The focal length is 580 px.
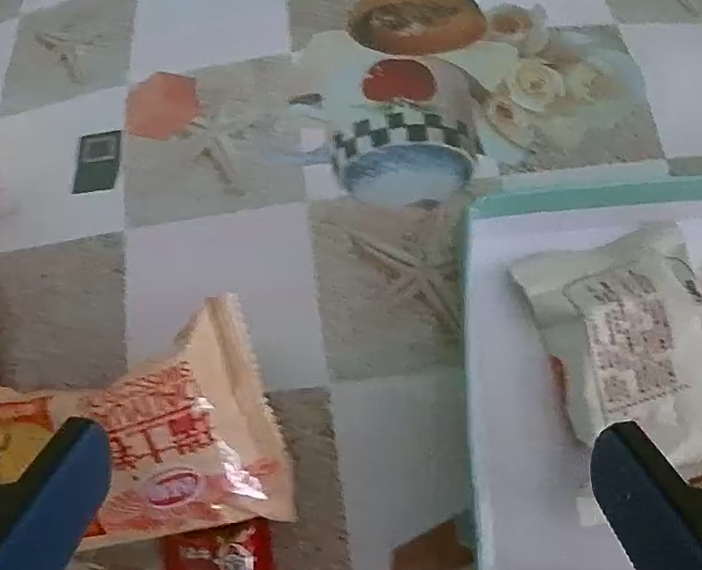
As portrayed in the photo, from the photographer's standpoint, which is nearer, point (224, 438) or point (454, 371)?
point (224, 438)

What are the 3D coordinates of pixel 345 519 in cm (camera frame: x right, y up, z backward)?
(-0.1, -7.3, -17.0)

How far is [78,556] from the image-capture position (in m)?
0.171

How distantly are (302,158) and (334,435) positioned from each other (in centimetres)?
9.5

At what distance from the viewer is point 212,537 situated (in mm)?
157

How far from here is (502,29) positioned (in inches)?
8.18

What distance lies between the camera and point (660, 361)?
0.505ft

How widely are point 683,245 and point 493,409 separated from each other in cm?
8.9

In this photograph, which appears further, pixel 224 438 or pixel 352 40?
pixel 352 40

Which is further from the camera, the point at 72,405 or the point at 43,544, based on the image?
the point at 72,405

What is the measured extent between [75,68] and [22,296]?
10.1 centimetres

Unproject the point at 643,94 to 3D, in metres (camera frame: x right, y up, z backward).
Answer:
(0.115, 0.073, -0.197)

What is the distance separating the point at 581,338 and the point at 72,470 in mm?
137

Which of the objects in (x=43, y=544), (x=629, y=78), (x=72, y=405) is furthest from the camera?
(x=629, y=78)

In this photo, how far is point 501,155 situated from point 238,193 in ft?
0.306

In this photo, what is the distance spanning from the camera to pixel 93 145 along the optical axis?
20.7cm

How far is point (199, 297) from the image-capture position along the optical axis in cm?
19.0

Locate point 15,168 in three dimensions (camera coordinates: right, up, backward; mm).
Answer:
(-139, 46, -208)

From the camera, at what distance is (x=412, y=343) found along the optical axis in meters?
0.182

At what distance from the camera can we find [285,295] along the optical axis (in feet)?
0.619

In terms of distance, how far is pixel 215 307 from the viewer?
0.157 meters

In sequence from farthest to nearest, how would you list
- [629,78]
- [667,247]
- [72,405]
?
[629,78]
[667,247]
[72,405]

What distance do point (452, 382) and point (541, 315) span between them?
0.114 ft
